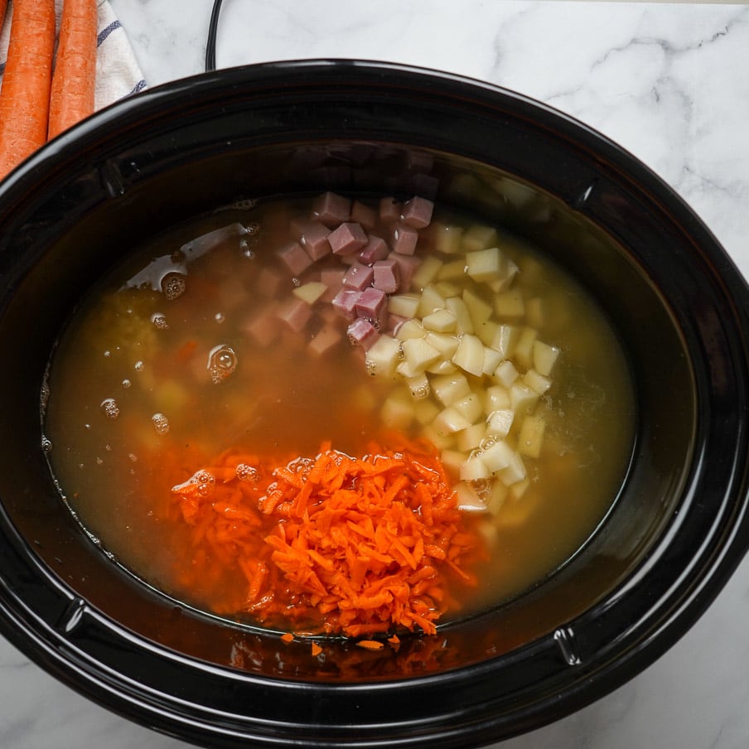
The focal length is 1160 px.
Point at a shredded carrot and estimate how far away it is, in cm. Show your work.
Pixel: (335, 538)
Opposite edges: (181, 511), (474, 556)
Size in the image = √((474 − 181)² + (556 − 511)²) = 296 px
Real size ≈ 12.5 cm
Depth = focal length × real size / size in the image = 1160 × 12.5 / 296 = 49.0 cm
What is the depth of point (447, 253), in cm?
51.2
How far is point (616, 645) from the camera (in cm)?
43.1
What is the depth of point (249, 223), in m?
0.510
